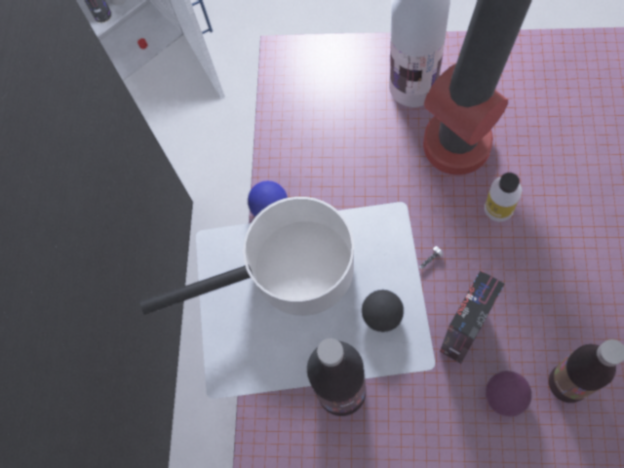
So how far is the ball near [264, 196] from the pot near [286, 259]? [centimeters] 11 cm
Of the bottle near [337, 376] and the ball near [264, 196], which is a longer way from the camera? The ball
how far away is the pot near [286, 259] from the camera in this shot
[centimeters] 124 cm
Estimate the distance from the camera to pixel [424, 19]. [centimeters] 110 cm
